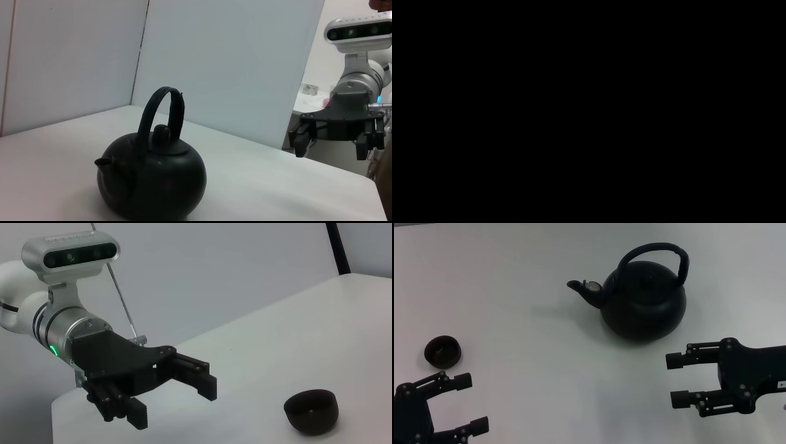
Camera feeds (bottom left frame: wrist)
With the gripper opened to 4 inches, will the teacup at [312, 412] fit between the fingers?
yes
